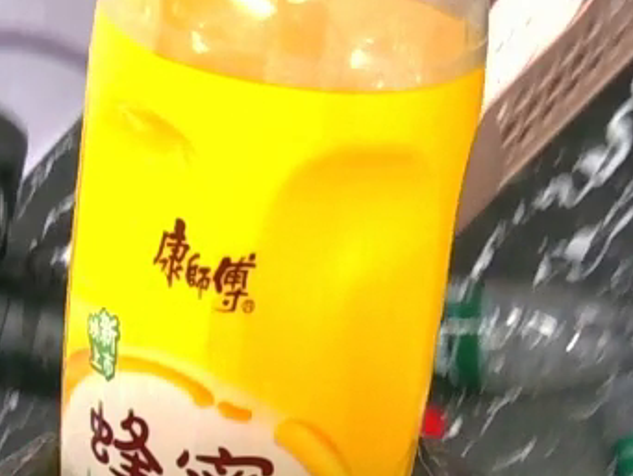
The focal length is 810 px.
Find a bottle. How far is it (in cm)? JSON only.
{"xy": [285, 76], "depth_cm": 8.3}
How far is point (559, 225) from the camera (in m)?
0.523
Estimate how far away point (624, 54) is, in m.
0.539
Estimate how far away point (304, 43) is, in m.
0.083
